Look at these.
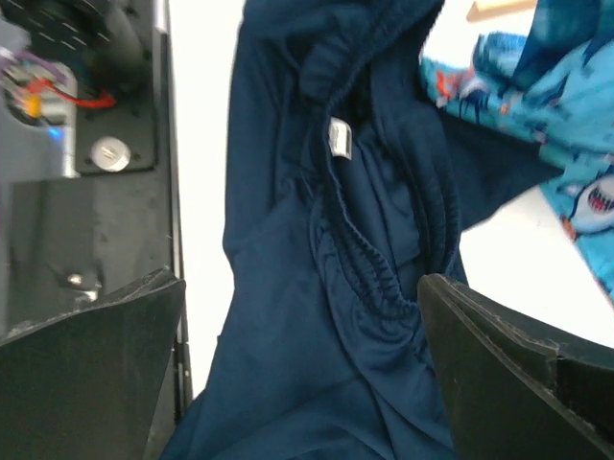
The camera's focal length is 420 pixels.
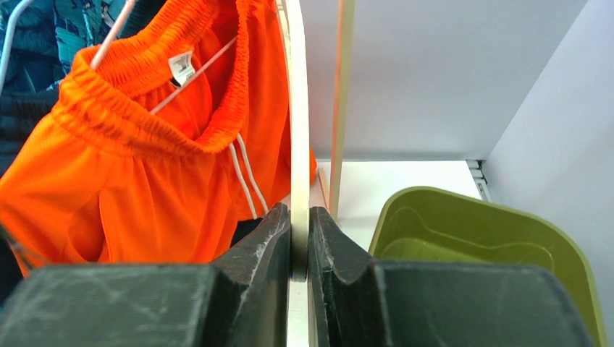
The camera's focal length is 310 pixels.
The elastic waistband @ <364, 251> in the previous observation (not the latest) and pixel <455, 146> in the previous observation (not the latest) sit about 4.9 in from each other.
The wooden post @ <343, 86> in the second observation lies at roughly 15.0 in from the camera.
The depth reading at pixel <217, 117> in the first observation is 14.5 in.
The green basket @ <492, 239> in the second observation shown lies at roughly 20.7 in from the camera.
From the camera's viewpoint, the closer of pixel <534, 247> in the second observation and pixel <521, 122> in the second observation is pixel <534, 247> in the second observation.
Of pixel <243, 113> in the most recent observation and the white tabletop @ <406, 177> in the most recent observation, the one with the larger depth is the white tabletop @ <406, 177> in the most recent observation.
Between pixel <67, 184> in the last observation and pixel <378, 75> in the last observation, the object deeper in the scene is pixel <378, 75> in the last observation.
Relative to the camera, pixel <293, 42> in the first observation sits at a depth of 12.9 in.
